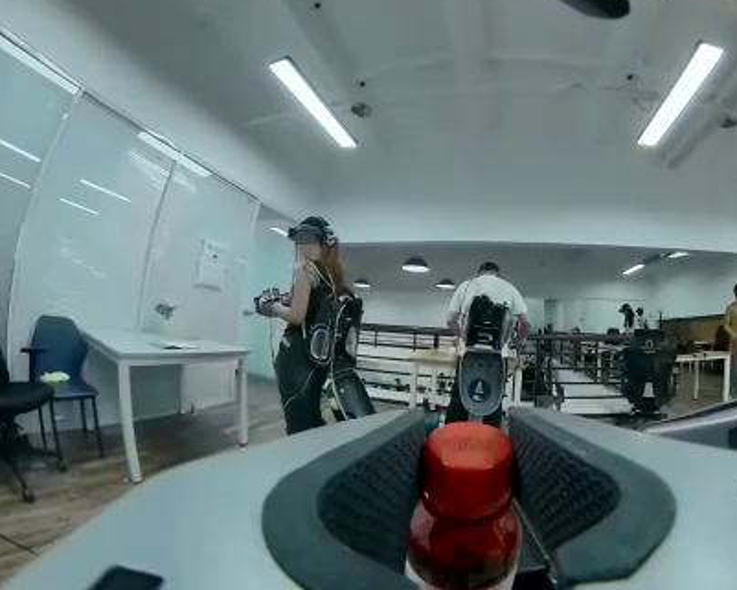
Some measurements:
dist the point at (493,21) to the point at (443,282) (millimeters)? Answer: about 4415 mm
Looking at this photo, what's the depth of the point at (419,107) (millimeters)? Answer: about 3102 mm
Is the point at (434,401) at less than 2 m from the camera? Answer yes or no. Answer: no
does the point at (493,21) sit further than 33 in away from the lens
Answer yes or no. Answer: yes
